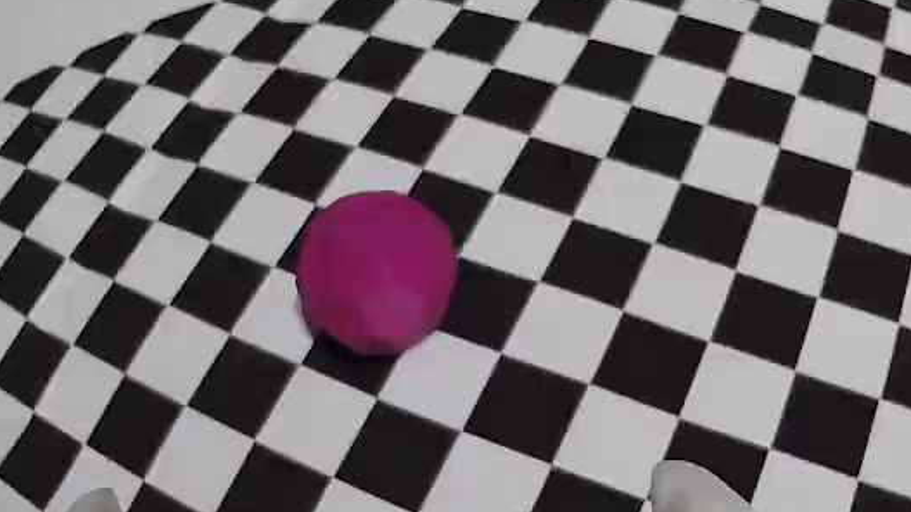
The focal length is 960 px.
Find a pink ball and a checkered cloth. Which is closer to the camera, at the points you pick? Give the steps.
Pink ball: at (379, 262), depth ≈ 18.3 cm
Checkered cloth: at (744, 198), depth ≈ 22.6 cm
Depths: 18.3 < 22.6
Answer: pink ball
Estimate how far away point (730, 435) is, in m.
0.194
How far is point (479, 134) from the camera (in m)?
0.238
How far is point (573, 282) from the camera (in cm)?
21.4
